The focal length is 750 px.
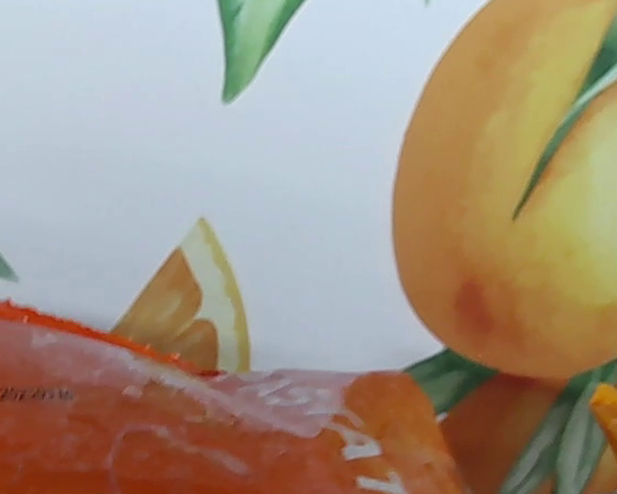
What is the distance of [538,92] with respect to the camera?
422 millimetres

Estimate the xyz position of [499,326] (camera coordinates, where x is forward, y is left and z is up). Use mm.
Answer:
(494, -131, -50)

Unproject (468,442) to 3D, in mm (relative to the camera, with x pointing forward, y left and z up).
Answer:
(538, -123, -140)

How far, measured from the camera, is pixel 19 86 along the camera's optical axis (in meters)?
0.329

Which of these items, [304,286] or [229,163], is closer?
[229,163]

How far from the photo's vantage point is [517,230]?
0.463 metres

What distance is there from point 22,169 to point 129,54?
7.7 centimetres

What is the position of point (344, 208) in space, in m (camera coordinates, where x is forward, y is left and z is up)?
(0.416, -0.020, 0.022)

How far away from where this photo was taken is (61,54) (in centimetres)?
33.0

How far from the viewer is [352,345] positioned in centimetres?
46.1

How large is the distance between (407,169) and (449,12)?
0.093 metres

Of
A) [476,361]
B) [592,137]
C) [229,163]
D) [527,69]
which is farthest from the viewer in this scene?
[476,361]

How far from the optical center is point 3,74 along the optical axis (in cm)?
32.5

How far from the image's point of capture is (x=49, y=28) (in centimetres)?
32.3

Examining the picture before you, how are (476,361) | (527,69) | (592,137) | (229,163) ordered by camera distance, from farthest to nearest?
1. (476,361)
2. (592,137)
3. (527,69)
4. (229,163)

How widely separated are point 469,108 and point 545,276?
5.44 inches

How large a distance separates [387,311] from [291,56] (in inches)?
6.72

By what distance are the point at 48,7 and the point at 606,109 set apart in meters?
0.332

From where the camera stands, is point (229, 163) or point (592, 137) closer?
point (229, 163)

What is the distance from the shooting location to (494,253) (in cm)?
46.4

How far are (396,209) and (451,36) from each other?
0.343ft

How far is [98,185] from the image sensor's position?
1.198 ft
